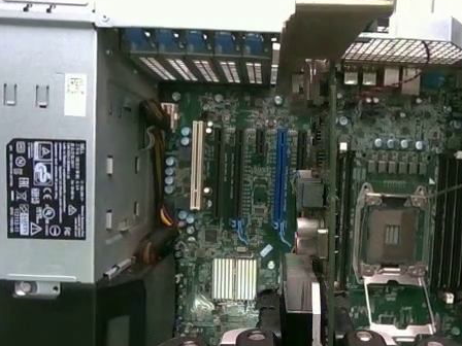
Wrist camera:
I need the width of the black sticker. 4.9 cm
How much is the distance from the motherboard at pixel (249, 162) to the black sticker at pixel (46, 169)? 19.0 cm
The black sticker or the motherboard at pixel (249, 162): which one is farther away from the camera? The motherboard
